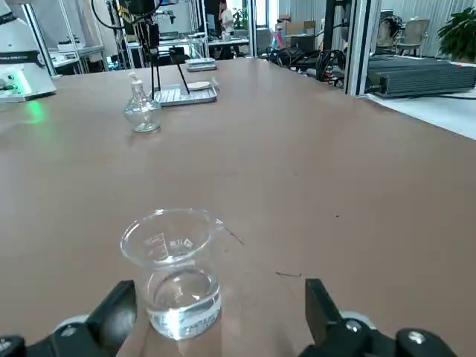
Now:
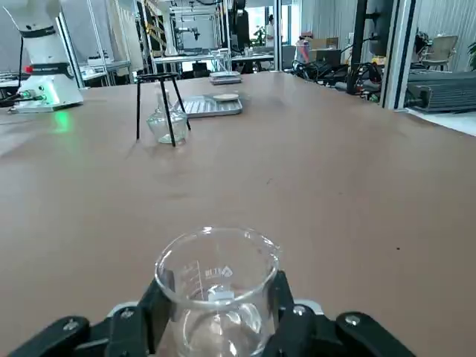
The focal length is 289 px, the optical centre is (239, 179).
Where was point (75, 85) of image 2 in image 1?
[47, 74]
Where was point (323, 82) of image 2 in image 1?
[295, 69]
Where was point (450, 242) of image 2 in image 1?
[379, 210]
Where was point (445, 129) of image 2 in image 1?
[398, 114]
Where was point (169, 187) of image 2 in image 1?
[144, 173]
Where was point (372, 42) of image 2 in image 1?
[343, 28]
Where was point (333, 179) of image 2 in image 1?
[292, 161]
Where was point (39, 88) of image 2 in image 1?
[9, 77]
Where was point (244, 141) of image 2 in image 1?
[215, 128]
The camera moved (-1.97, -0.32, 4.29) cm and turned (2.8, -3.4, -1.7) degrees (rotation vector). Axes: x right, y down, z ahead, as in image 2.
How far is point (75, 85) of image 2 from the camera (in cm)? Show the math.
Match in image 1: (47, 74)
Lens distortion: small
With the camera's turn undone = (47, 74) rotated by (-2.8, 3.4, 1.7) degrees = (76, 88)
Parallax in y = 88 - 85 = 3 px, too small to triangulate
Depth by eye ≈ 106.5 cm
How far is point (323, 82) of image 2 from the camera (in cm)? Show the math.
Match in image 1: (295, 69)
Lens distortion: small
With the camera's turn undone = (295, 69) rotated by (-2.8, 3.4, 1.7) degrees = (315, 85)
Parallax in x = 315 - 323 = -8 px, too small to triangulate
Depth by eye ≈ 124.6 cm
